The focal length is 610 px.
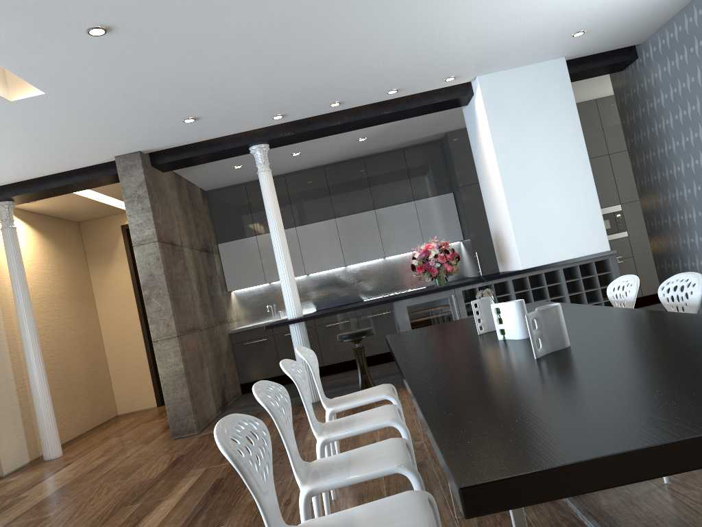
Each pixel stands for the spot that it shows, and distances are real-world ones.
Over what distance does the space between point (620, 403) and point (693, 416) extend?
0.21 m

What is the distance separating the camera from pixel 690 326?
7.15 ft

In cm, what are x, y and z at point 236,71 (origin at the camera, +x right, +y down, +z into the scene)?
(-91, -152, 482)

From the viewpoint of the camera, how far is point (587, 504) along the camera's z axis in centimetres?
262

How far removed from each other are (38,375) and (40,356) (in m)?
0.21

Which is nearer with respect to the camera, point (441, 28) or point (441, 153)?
point (441, 28)

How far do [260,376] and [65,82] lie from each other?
16.8 ft

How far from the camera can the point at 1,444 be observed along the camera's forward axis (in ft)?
20.7

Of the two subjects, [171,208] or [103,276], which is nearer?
[171,208]

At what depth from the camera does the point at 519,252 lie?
6.25m

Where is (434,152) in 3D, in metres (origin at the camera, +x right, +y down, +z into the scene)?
(1.24, -1.64, 9.00)

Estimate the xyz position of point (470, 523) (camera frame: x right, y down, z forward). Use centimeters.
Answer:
(53, 115, 268)

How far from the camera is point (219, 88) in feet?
16.8

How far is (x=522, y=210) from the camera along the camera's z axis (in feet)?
20.6

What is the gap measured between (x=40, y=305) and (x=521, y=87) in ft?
20.7

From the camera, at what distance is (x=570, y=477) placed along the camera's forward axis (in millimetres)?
1100

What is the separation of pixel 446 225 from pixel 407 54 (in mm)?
3997

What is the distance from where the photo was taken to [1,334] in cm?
674

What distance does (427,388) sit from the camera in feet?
6.89

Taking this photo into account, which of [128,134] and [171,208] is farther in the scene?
[171,208]

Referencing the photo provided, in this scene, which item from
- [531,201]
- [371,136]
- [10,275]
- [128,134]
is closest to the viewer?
[128,134]

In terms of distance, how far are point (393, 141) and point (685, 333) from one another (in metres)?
6.69

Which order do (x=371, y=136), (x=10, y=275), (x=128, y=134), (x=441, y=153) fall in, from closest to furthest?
(x=128, y=134) → (x=10, y=275) → (x=371, y=136) → (x=441, y=153)
